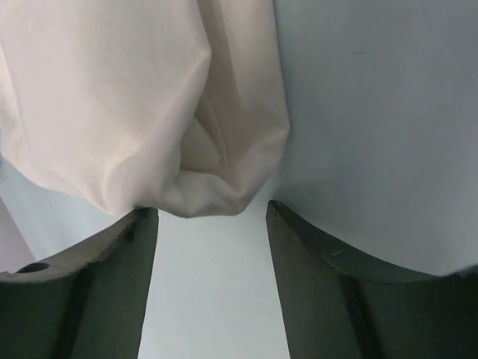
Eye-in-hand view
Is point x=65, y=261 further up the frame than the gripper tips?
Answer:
No.
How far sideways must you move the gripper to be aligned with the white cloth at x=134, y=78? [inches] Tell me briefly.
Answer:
Around 1.2 inches left.
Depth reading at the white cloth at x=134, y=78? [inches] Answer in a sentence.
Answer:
It's 4.8 inches away.
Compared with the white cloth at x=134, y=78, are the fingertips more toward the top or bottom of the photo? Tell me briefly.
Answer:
The fingertips are closer to the bottom edge than the white cloth at x=134, y=78.
